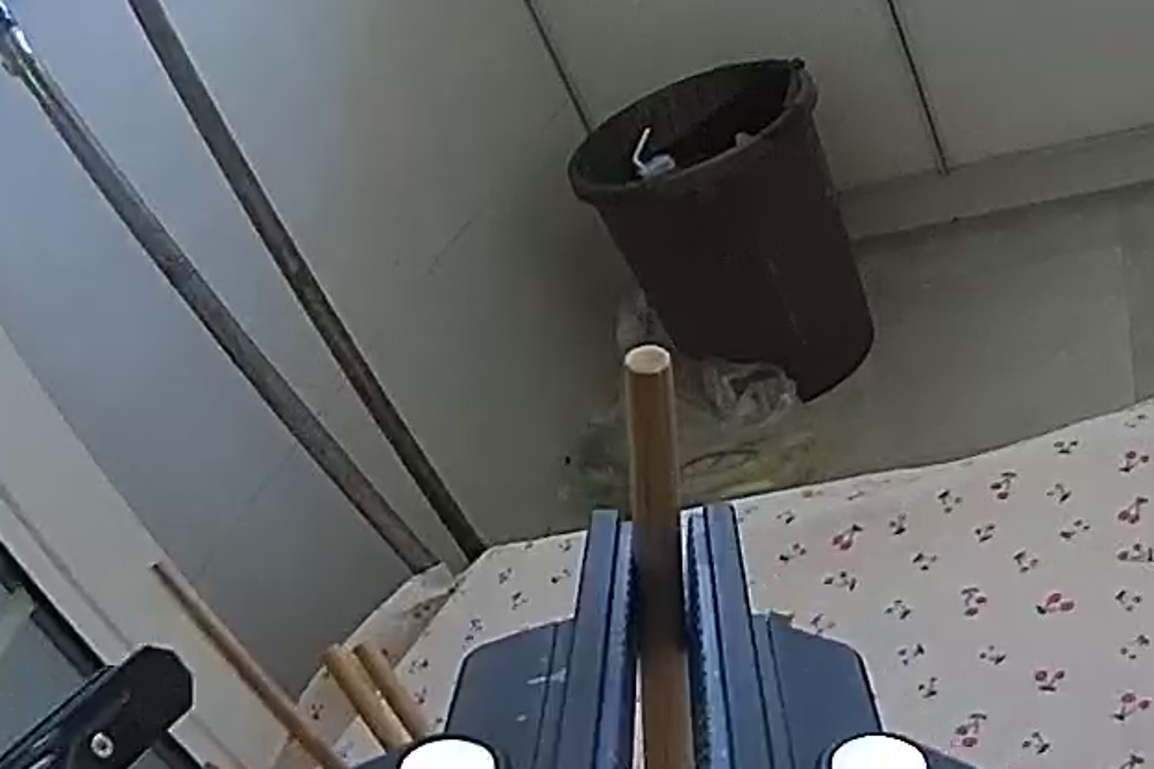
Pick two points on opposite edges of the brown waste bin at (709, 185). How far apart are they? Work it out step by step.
Physical size ≈ 21.3 cm
Edge pixels: (628, 265), (840, 213)
Size in the image = √((840 - 628)² + (265 - 213)²) = 218 px
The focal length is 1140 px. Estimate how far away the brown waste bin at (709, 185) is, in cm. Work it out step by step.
Depth = focal length · physical size / size in the image = 1140 · 21.3 / 218 = 111.4 cm
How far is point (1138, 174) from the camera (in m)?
1.212
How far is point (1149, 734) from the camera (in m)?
0.408
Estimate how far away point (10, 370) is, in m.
0.524
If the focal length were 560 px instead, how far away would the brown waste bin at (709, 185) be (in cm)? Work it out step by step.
Depth = focal length · physical size / size in the image = 560 · 21.3 / 218 = 54.7 cm
